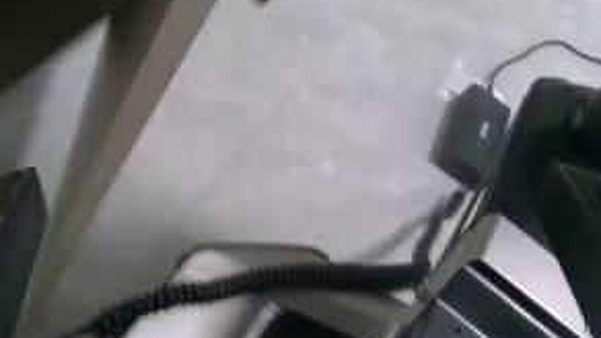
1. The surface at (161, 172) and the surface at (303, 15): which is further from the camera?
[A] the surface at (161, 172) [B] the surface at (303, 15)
B
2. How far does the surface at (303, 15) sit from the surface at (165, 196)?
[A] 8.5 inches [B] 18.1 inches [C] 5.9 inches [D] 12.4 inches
B
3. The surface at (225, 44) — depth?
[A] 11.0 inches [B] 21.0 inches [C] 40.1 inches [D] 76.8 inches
C
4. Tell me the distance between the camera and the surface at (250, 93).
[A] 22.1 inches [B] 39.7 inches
B
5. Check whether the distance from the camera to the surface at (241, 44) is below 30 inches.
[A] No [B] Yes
A
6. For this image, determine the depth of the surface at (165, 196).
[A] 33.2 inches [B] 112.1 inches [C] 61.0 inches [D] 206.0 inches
A
